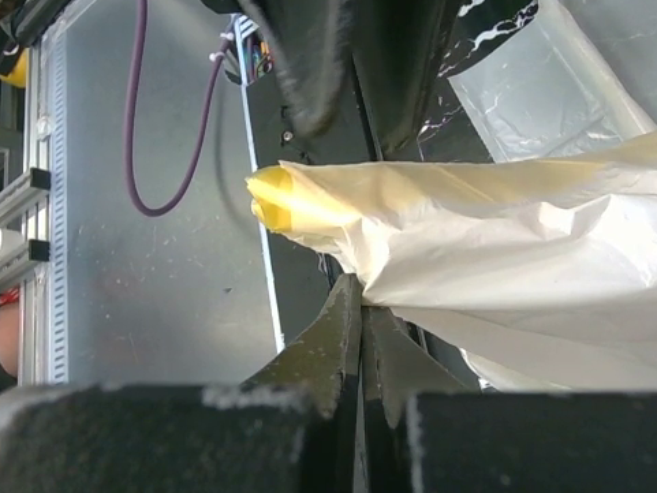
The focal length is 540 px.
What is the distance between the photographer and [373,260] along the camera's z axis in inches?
4.67

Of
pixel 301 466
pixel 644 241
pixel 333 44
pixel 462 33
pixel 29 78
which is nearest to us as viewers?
pixel 301 466

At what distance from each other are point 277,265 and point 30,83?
2.134 feet

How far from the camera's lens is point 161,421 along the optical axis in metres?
0.03

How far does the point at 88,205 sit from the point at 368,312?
66.2cm

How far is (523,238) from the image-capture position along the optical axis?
0.375 feet

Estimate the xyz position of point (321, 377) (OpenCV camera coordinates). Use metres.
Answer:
(-0.001, 0.020, 0.084)

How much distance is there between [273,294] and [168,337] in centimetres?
14.8

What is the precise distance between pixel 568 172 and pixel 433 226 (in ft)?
0.14

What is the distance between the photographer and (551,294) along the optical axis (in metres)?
0.11

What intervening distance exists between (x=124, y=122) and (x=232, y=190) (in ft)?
0.65

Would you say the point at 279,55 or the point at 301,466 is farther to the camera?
the point at 279,55

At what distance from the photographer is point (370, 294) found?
12.1 cm

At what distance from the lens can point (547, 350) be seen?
0.14 m

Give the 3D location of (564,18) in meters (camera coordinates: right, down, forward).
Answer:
(0.160, -0.154, 0.344)

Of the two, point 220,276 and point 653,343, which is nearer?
point 653,343

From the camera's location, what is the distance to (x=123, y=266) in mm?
628

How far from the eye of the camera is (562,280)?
112 millimetres

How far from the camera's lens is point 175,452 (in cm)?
3.3

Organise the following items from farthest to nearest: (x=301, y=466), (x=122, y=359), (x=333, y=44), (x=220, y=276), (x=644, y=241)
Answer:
(x=122, y=359) → (x=220, y=276) → (x=333, y=44) → (x=644, y=241) → (x=301, y=466)

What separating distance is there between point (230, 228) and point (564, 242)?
43.8 centimetres

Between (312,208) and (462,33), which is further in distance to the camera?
(462,33)

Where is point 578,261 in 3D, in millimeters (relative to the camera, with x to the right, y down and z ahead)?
(54, 3, 112)
